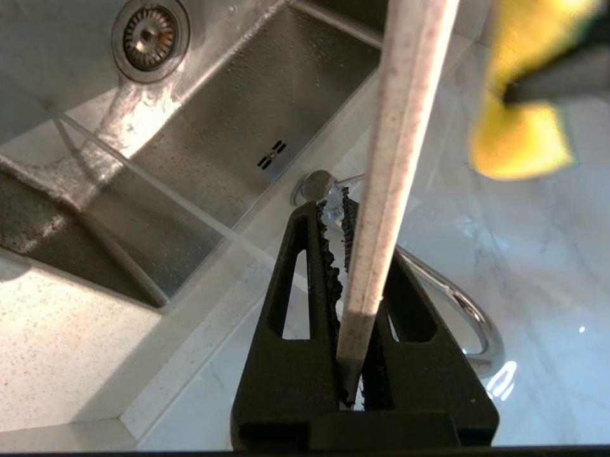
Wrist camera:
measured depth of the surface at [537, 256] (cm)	65.0
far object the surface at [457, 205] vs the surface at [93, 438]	surface at [457, 205]
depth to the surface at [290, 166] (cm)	57.3
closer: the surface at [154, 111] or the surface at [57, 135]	surface at [57, 135]
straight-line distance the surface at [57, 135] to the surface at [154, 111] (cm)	13.9
